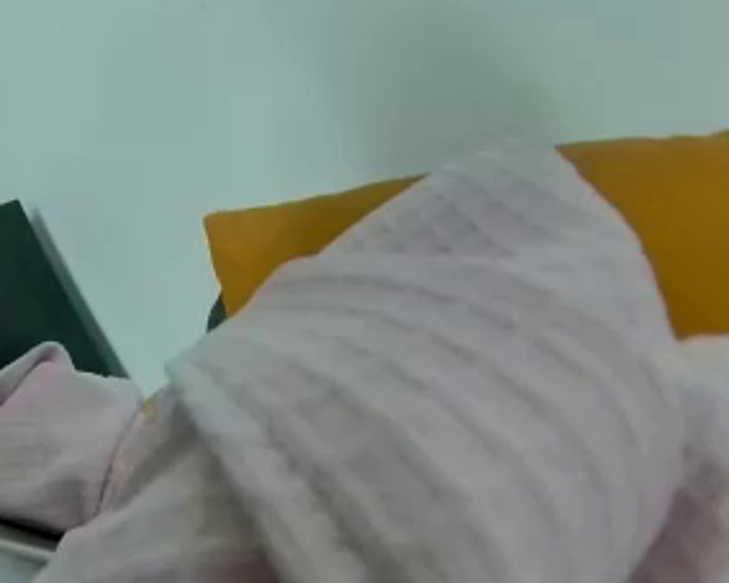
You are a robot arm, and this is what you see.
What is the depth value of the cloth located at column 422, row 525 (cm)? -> 5.9 centimeters.
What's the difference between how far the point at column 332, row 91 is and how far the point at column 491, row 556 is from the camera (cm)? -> 37.6 centimeters.
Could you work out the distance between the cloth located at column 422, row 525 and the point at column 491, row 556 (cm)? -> 2.8 centimeters.
